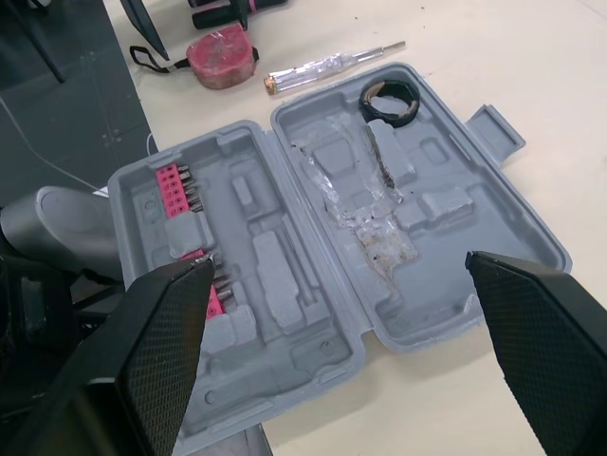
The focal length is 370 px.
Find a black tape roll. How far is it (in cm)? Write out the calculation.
Location: (399, 89)
Edges: (359, 103), (419, 103)
Apparent size = 419 − 359 = 60 px
Real size ≈ 4.5 cm
Distance = focal length × real size ÷ apparent size = 370 × 4.5 ÷ 60 = 27.8 cm
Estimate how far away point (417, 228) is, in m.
0.24
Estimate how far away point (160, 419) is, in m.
0.07
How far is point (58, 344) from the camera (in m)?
0.27
